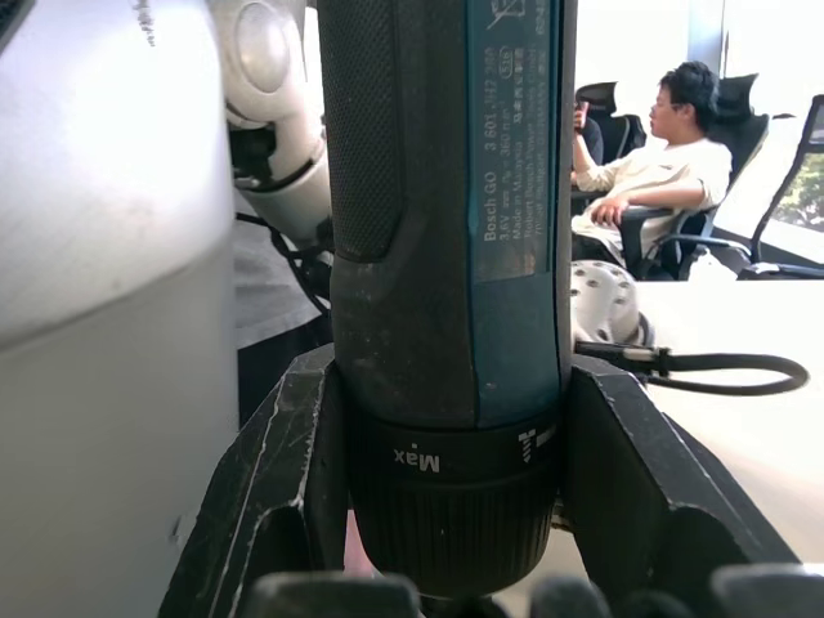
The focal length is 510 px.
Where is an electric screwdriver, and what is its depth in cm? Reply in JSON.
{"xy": [447, 93], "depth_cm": 6.1}
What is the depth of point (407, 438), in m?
0.075
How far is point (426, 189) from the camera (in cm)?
6.5
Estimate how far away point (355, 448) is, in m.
0.083
